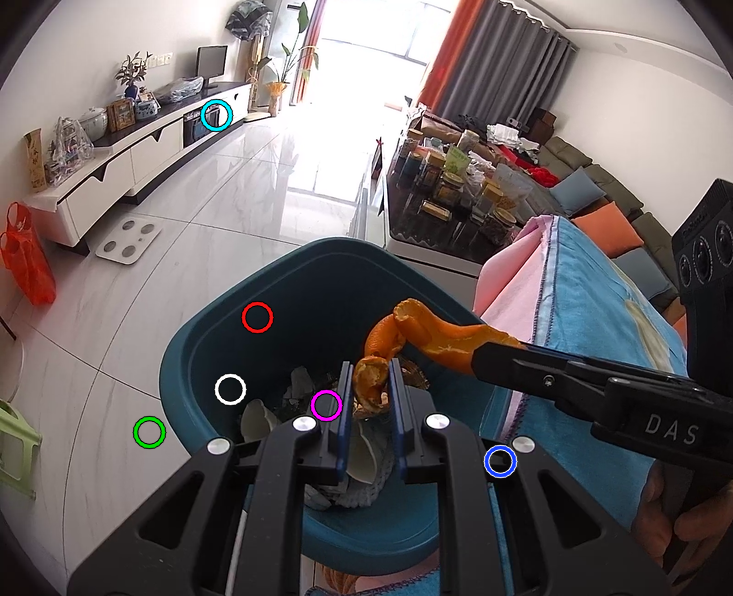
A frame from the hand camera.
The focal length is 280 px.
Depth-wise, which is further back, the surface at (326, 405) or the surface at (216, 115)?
the surface at (216, 115)
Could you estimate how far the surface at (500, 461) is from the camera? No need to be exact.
6 cm
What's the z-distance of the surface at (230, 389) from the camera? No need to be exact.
21 cm
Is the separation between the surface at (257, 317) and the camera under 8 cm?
no
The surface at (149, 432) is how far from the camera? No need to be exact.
54 cm
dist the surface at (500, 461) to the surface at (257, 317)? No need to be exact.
18 cm
